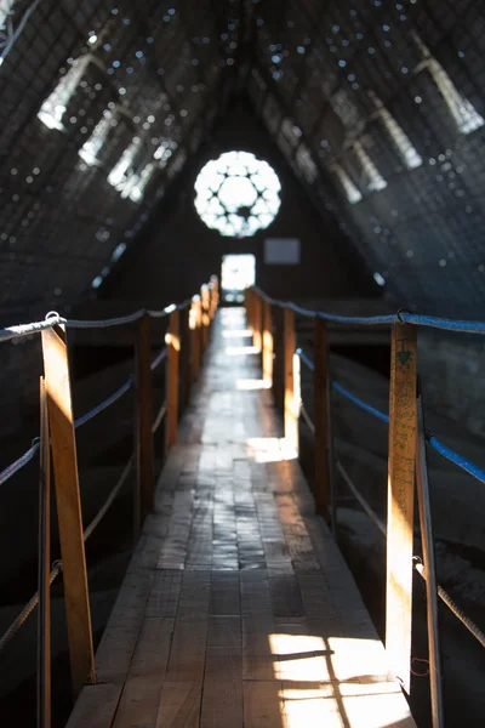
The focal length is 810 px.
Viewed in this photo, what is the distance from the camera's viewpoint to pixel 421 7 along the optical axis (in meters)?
9.05

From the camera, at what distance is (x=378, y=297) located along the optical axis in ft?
73.3

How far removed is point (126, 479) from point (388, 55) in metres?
7.48

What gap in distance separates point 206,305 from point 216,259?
8582 mm

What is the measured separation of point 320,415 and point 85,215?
1155cm

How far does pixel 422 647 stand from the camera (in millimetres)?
4461

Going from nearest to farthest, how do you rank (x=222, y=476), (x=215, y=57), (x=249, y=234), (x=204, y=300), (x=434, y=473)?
(x=222, y=476) → (x=434, y=473) → (x=204, y=300) → (x=215, y=57) → (x=249, y=234)

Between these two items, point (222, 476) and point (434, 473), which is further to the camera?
point (434, 473)

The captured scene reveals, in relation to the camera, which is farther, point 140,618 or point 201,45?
point 201,45

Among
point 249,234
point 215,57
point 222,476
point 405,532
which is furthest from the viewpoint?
point 249,234

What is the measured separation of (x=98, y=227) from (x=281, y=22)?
5453 millimetres

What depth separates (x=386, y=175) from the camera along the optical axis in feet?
48.0

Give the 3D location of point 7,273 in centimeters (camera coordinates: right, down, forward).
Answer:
(-366, -141, 1264)

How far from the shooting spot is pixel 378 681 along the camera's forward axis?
8.62 feet

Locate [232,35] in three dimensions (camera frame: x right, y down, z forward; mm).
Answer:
(-221, -7022, 17344)

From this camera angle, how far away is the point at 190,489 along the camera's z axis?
16.6 ft

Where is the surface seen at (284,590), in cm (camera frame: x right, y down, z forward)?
(18, 96, 342)

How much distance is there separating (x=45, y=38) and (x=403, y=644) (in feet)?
24.9

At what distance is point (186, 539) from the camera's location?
4.09 metres

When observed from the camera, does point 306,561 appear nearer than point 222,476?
Yes

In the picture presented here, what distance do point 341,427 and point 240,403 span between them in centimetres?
141

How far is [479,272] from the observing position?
13.6m

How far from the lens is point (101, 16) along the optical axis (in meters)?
9.49
